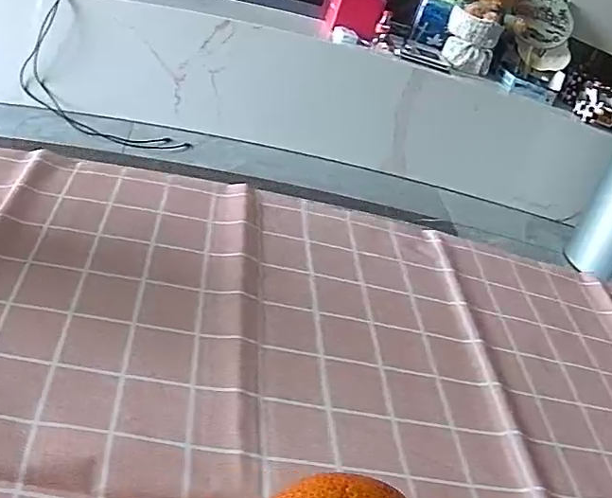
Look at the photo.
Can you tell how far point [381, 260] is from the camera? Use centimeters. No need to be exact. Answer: Approximately 56 cm
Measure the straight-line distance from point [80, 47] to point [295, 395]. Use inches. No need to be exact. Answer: Approximately 57 in
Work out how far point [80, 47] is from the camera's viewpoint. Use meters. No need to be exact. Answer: Approximately 1.60 m
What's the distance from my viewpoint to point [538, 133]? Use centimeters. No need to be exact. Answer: Approximately 183 cm
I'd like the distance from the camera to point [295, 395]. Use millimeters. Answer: Approximately 390 mm
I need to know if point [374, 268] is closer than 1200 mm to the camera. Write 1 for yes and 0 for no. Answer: 1
